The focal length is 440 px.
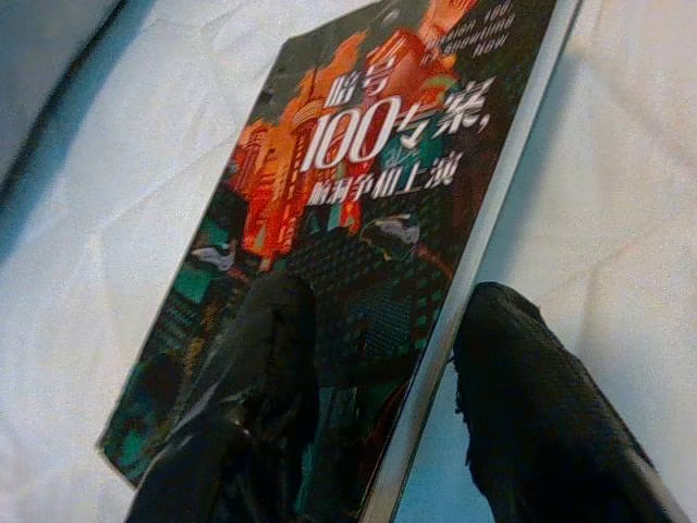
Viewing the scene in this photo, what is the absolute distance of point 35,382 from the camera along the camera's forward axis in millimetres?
216

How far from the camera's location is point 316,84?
0.618 feet

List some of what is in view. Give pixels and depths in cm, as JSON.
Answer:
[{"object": "book", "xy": [359, 219], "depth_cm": 13.2}]

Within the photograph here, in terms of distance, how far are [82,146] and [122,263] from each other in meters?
0.103

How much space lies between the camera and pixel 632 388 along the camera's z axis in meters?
0.130

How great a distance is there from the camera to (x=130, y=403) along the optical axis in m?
0.180

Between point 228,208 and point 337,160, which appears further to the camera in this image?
point 228,208

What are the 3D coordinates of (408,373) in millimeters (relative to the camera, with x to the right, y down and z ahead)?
(13, 25, 95)

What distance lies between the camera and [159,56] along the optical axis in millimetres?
276

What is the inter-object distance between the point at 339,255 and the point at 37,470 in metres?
0.184

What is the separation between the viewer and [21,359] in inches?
8.87

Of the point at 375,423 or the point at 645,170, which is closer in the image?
the point at 375,423

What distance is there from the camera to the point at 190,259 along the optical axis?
0.195 metres

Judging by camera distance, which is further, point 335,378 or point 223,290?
point 223,290

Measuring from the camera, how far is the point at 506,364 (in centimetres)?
7.3

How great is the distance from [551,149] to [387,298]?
0.101m

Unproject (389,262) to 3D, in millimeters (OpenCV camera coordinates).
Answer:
(11, 1, 115)

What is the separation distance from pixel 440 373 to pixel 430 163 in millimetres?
56
